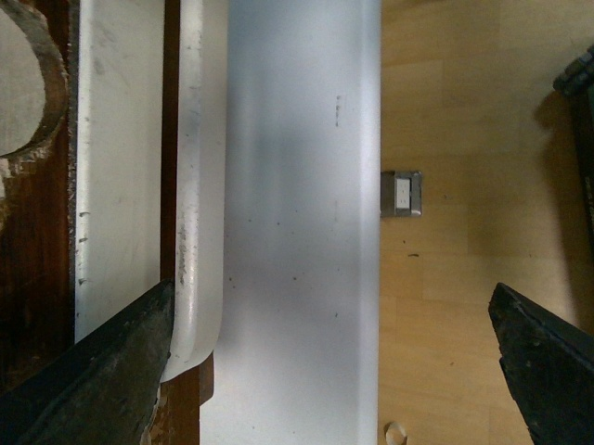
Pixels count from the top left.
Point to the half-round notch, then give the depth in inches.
(19, 82), 4 inches
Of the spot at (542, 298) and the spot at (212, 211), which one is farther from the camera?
The spot at (542, 298)
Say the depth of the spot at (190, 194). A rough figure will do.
4 inches
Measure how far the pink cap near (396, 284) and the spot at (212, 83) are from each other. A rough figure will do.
Pink cap not visible
